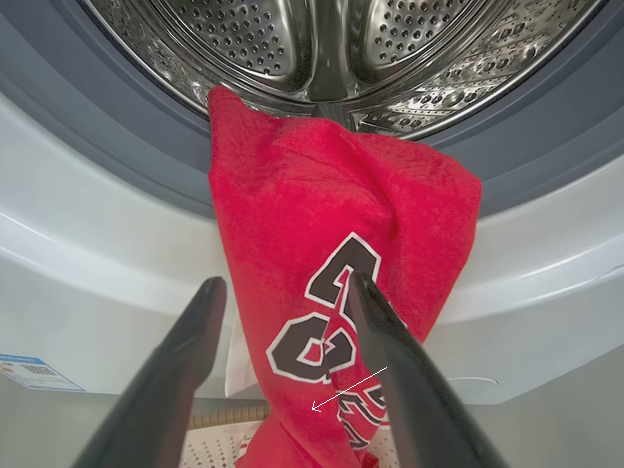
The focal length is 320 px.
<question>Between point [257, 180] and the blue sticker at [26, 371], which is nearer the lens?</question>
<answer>Point [257, 180].</answer>
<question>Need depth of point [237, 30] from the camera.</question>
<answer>Point [237, 30] sits about 14.1 inches away.</answer>
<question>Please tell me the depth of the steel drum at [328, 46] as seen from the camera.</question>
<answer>It's about 15.0 inches away.</answer>
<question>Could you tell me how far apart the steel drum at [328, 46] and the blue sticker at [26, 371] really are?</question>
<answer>Best guess: 18.7 inches.</answer>
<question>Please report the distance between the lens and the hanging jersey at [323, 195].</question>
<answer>It's 5.9 inches away.</answer>
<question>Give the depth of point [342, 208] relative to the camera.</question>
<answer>Close to 5.9 inches.</answer>
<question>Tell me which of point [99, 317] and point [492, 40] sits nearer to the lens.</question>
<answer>I'd say point [99, 317].</answer>
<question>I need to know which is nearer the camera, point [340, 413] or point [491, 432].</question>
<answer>Point [340, 413], by the look of it.</answer>
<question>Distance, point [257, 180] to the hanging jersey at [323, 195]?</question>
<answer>It comes to 1.3 inches.</answer>
